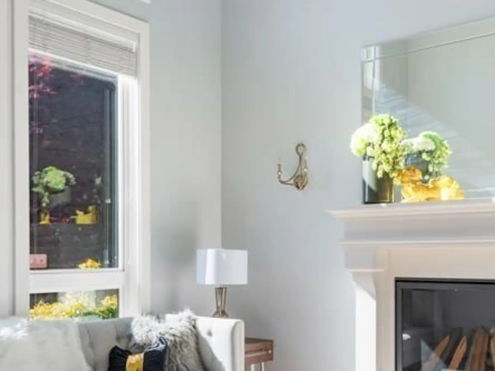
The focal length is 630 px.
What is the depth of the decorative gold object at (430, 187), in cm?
386.3
